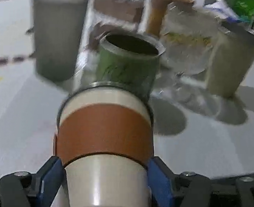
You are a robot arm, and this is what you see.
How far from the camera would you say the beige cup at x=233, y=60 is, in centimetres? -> The camera is 35.1 centimetres from the beige cup at x=233, y=60.
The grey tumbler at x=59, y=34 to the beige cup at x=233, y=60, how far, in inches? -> Close to 9.4 inches.
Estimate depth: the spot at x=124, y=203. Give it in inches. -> 4.7 inches from the camera.
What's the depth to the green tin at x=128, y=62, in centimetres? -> The depth is 26.5 centimetres.
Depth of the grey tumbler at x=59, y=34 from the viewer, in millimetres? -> Its depth is about 301 millimetres.
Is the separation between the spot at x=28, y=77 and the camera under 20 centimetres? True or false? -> False.
